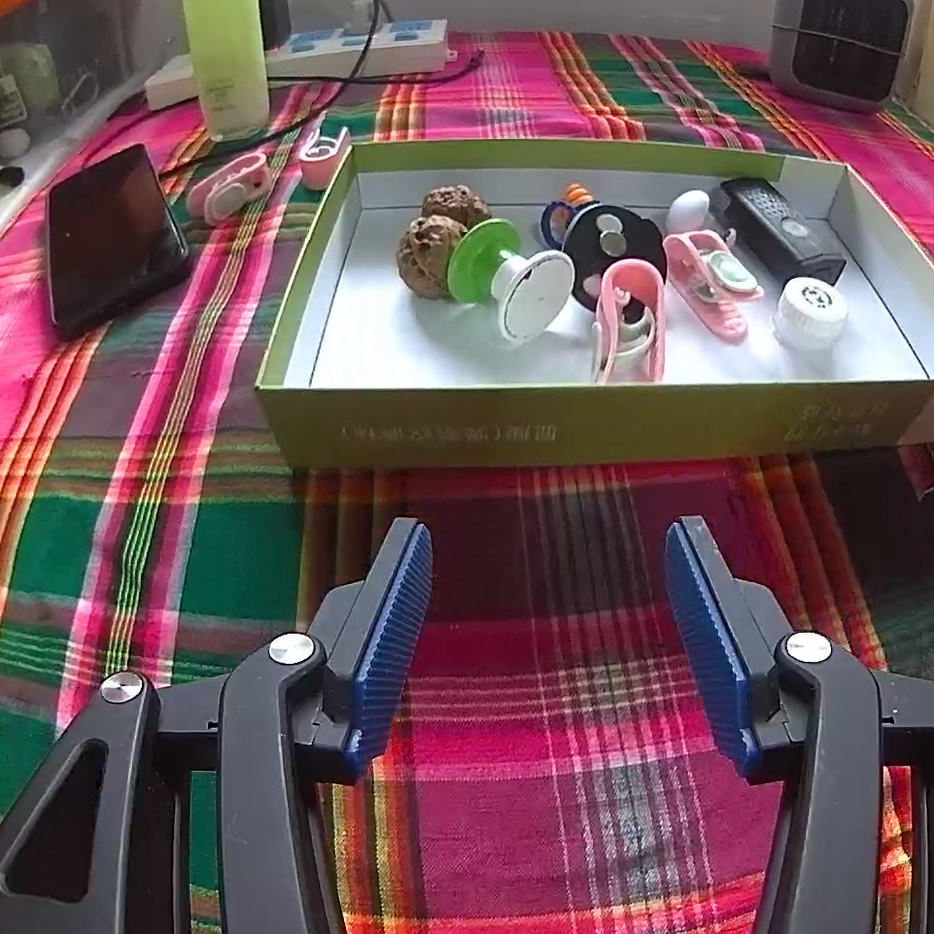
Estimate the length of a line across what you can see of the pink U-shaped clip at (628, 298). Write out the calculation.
True size: about 3.4 cm
Endpoints: (628, 258), (630, 358)
Size in the image = sqrt((630 - 628)^2 + (358 - 258)^2) = 100 px
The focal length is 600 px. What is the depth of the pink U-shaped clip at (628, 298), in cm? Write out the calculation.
Distance from the camera = focal length * true size / size in the image = 600 * 3.4 / 100 = 20.4 cm
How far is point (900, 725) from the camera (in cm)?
6.1
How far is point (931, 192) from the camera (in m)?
0.337
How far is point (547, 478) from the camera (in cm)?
17.4
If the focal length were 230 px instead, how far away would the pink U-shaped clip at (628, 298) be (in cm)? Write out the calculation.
Distance from the camera = focal length * true size / size in the image = 230 * 3.4 / 100 = 7.8 cm
